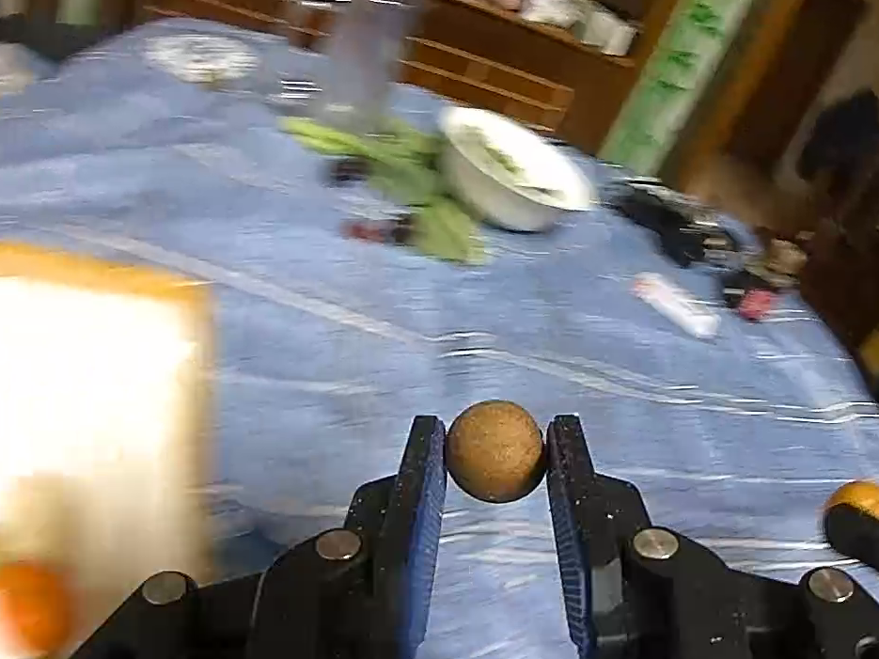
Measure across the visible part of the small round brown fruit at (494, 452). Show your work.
Physical size ≈ 2.2 cm
Edge pixels: (486, 400), (503, 503)
Size in pixels = sqrt((503 - 486)^2 + (503 - 400)^2) = 104 px
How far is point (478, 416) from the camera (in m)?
0.115
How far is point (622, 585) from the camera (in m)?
0.071
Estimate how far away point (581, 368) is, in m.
0.398
